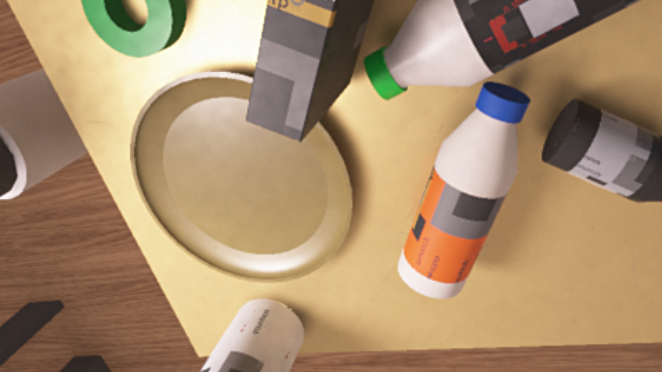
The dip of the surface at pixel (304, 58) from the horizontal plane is 0°.
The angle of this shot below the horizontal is 57°.
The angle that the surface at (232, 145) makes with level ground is 0°.
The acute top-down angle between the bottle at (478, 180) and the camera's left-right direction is 78°.
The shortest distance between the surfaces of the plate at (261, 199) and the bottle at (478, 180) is 0.046 m.
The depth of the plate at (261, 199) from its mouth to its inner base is 0.010 m.
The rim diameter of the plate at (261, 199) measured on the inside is 0.177 m.
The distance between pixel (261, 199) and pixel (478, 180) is 0.186 m.
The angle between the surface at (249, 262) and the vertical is 70°.
